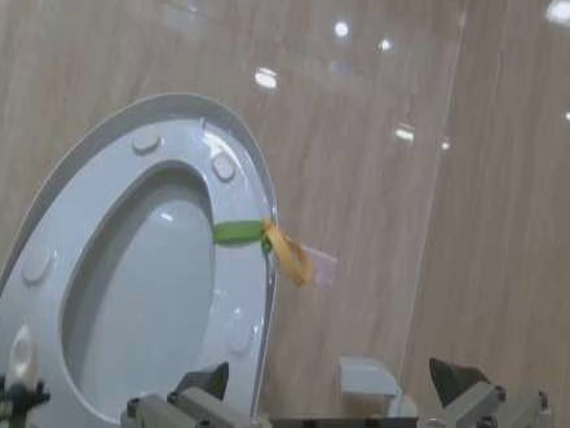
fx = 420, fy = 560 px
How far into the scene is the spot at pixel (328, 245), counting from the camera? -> The spot at pixel (328, 245) sits about 96.9 centimeters away.
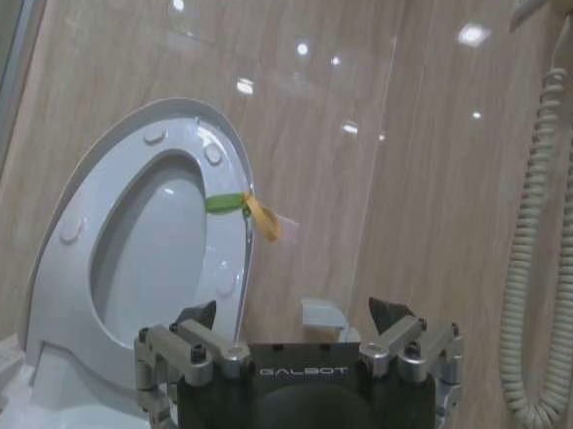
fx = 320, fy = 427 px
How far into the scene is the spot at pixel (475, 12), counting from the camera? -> The spot at pixel (475, 12) sits about 58.7 centimeters away.
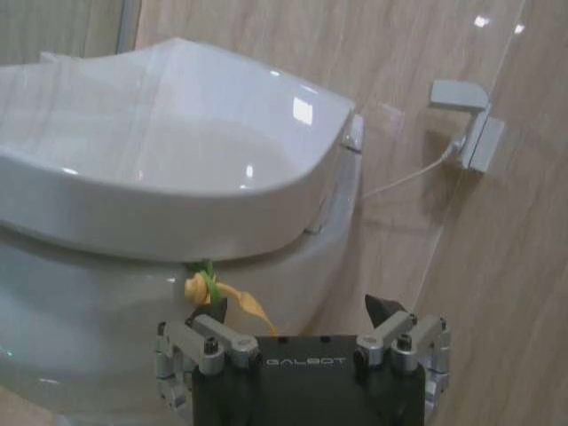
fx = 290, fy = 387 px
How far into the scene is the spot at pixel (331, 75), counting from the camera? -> The spot at pixel (331, 75) sits about 84.0 centimeters away.
